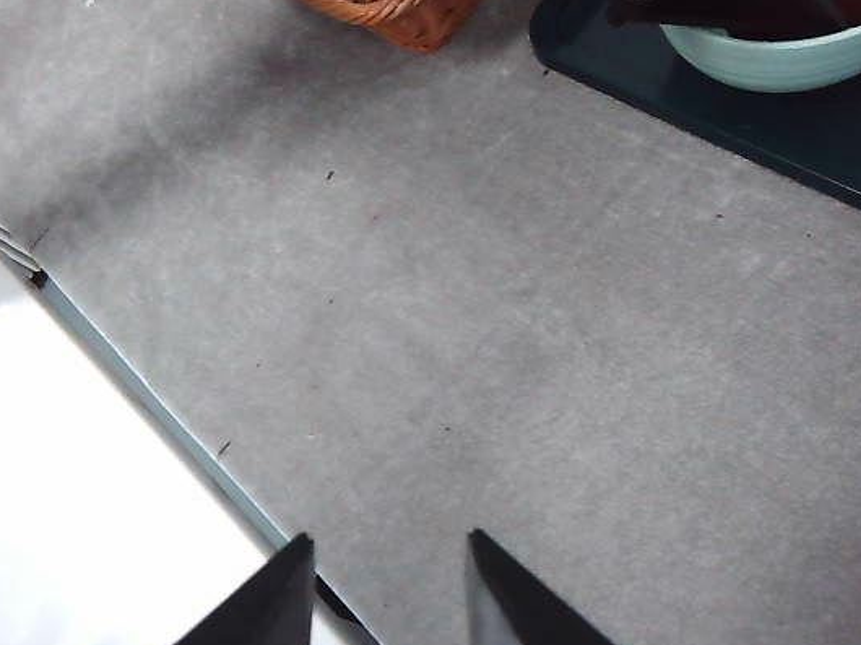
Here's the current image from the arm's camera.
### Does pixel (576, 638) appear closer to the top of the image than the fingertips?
No.

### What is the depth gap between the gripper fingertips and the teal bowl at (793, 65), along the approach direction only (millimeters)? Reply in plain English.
Looking down the gripper's axis, the fingertips are behind the teal bowl at (793, 65) by 185 millimeters.

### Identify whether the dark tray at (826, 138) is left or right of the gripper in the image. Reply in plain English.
Relative to my fingers, the dark tray at (826, 138) is on my right.

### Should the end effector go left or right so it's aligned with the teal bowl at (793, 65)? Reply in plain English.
To bring the tool in line with the teal bowl at (793, 65), nudge it right.

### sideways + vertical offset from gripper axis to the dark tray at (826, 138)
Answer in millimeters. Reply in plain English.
The sideways and vertical offset from the gripper's axis to the dark tray at (826, 138) is 176 millimeters right and 56 millimeters up.

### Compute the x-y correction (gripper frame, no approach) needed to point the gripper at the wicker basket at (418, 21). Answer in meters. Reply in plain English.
The sideways and vertical offset from the gripper's axis to the wicker basket at (418, 21) is 0.016 meters right and 0.107 meters up.

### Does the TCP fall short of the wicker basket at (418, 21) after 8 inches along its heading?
Yes.

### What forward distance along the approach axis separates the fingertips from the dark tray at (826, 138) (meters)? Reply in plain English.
The approach depth from the fingertips to the dark tray at (826, 138) is about 0.207 meters.

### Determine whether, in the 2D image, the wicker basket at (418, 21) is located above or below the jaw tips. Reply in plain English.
The wicker basket at (418, 21) appears above the jaw tips in the 2D image.

